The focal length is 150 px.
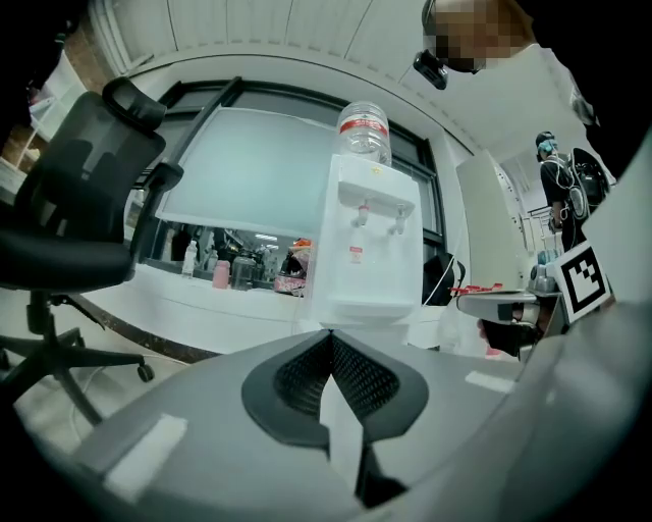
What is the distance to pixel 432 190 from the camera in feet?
4.905

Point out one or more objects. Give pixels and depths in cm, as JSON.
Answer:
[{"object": "dispenser", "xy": [369, 254], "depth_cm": 38.5}]

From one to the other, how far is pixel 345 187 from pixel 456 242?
1.482 metres

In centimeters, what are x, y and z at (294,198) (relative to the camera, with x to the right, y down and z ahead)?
(-24.4, -43.2, 106.5)

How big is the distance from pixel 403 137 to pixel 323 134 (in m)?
1.245

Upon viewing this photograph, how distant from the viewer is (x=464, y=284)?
3.494ft

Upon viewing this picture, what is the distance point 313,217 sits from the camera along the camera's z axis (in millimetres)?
1090

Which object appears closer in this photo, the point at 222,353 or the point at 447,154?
the point at 222,353

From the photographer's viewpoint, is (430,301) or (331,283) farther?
(430,301)

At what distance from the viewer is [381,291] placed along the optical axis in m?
0.376

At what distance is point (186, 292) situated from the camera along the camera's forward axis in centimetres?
52.3

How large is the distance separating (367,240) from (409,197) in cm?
18.6

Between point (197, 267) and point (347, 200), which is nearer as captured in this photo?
point (347, 200)

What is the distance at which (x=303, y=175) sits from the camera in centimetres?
110.4

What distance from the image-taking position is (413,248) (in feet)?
1.302

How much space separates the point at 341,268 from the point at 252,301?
46.3cm

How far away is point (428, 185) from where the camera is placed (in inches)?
60.41

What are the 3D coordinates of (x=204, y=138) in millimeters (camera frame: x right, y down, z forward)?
(-1042, -1003, 878)
